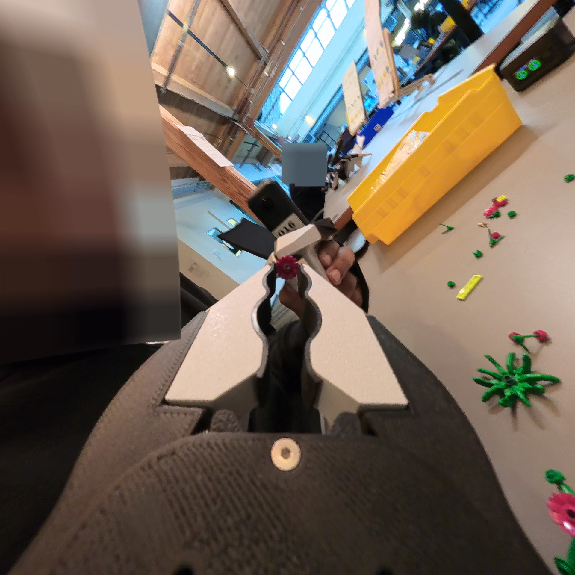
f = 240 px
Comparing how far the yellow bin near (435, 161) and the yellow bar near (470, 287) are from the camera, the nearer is the yellow bar.
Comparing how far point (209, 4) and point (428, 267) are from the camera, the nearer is point (428, 267).
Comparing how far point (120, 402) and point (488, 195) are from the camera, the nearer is point (120, 402).
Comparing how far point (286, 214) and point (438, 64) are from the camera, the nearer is point (286, 214).
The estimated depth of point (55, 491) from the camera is 181 mm.
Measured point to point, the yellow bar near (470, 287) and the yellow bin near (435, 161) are 269 mm apart.
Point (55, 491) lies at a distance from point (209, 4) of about 5161 mm.
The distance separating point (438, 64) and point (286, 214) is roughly 4859 mm.
